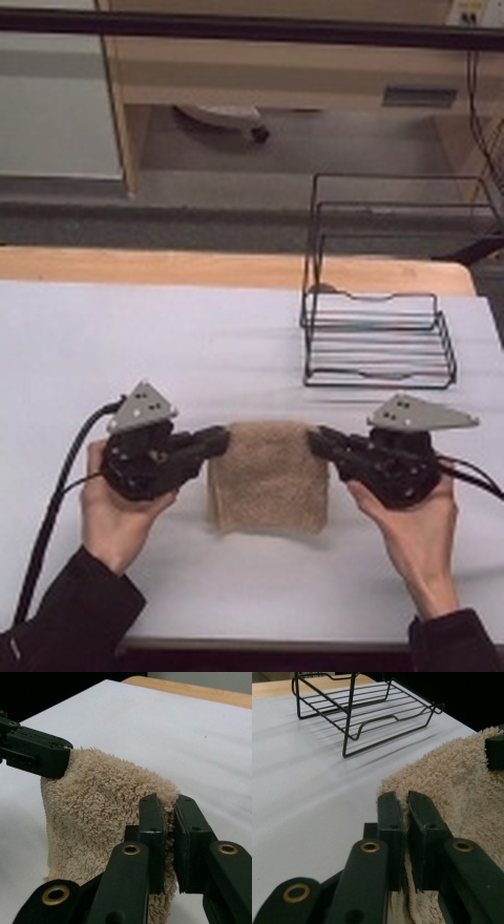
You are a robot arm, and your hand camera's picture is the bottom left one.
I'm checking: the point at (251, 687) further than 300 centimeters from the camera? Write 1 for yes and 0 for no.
0
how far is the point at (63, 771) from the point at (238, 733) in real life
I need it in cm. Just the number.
28.1
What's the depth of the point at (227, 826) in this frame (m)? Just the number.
0.226
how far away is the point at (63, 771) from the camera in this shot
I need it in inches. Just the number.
6.5
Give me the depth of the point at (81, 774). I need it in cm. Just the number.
15.5
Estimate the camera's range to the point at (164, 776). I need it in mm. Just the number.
300
